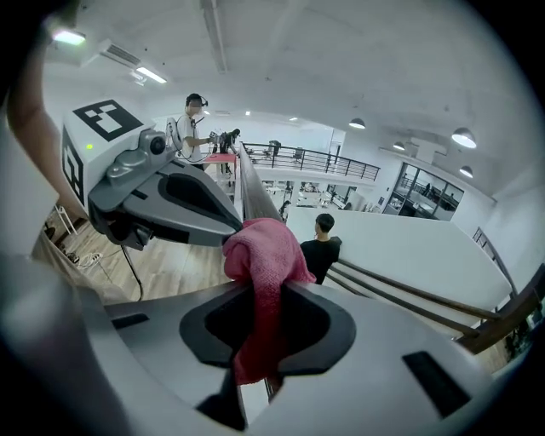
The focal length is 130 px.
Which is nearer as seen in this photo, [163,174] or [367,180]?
[163,174]

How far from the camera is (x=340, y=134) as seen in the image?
5.35 meters

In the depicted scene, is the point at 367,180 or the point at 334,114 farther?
the point at 367,180

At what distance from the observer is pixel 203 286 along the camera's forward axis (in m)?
1.06

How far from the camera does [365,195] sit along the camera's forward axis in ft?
24.25

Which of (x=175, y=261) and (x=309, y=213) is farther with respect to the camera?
(x=309, y=213)

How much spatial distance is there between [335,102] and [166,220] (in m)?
6.13

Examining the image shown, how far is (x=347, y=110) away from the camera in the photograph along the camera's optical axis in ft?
12.71

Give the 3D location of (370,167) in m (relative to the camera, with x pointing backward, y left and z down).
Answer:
(-6.108, -5.897, -2.817)

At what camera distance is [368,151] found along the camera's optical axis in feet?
18.32

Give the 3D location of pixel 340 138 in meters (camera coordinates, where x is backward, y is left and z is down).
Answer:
(-5.415, -3.548, -3.868)

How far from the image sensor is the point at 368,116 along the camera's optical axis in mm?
3962

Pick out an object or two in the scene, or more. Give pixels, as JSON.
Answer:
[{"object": "pink terry cloth", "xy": [264, 247]}]

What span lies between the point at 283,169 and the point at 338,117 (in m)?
3.27

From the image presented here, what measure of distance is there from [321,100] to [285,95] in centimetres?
134.1

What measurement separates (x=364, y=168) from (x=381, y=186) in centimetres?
179.0

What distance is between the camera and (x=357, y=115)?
4.02 m

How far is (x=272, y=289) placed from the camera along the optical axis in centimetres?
9.2
